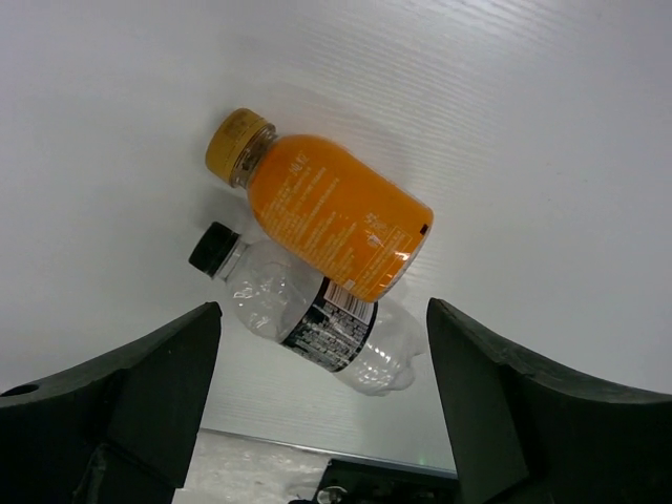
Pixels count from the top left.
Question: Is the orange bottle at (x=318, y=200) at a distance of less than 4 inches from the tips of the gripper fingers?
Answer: yes

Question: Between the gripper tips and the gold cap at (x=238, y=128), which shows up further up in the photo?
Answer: the gold cap at (x=238, y=128)

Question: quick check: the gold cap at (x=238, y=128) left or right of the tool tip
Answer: left

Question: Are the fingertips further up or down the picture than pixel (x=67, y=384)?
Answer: up

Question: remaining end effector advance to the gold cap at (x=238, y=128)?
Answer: 4.0 inches

